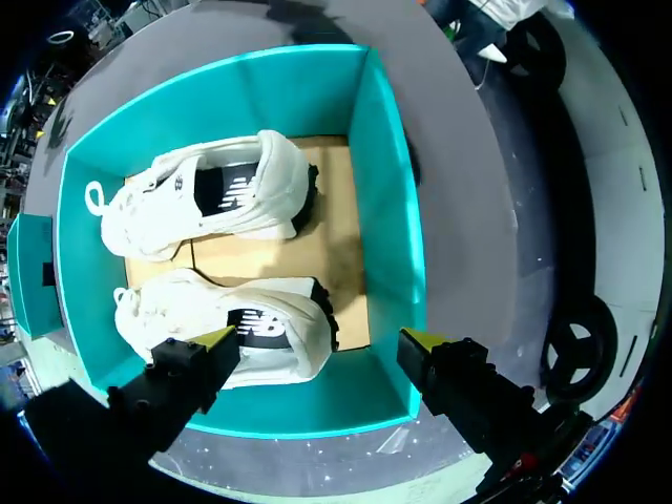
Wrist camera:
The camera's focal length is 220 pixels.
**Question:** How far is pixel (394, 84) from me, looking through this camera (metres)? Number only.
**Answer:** 0.262

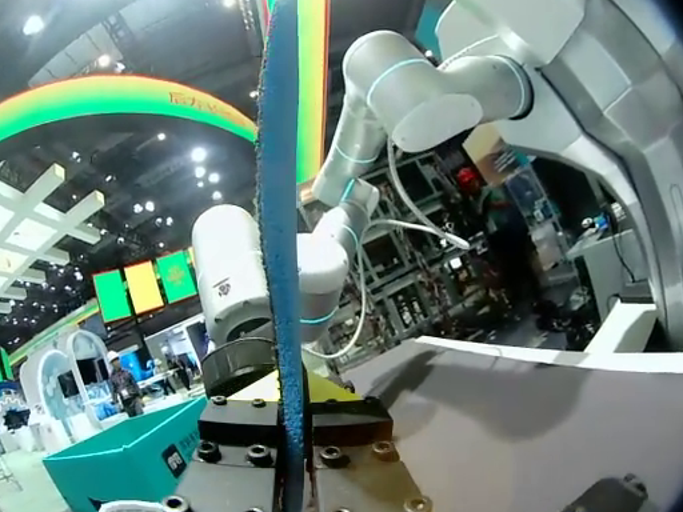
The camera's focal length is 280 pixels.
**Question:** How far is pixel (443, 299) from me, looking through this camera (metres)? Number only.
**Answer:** 2.498

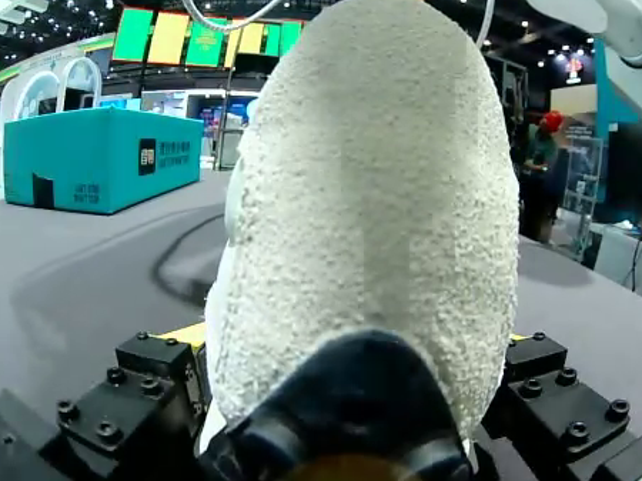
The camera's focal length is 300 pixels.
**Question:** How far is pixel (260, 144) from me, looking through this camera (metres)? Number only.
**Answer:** 0.061

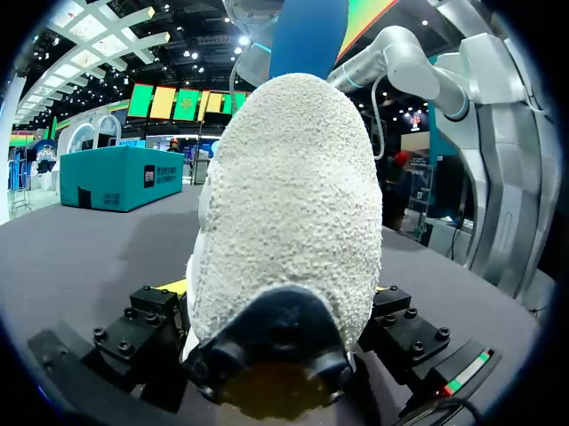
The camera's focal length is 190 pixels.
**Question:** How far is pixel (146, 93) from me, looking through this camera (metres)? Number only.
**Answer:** 3.729

